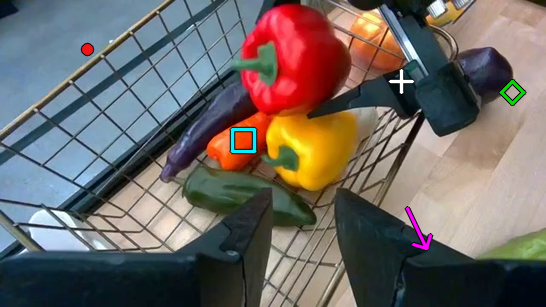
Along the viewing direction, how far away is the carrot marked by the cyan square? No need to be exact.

I'd say 274 mm.

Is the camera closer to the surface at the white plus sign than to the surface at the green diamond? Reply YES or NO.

YES

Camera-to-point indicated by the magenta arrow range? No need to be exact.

Roughly 63 mm from the viewpoint.

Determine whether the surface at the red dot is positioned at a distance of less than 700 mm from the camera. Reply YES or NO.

NO

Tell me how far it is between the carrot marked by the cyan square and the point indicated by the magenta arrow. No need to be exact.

roughly 224 mm

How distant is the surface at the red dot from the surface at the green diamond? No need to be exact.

1754 mm

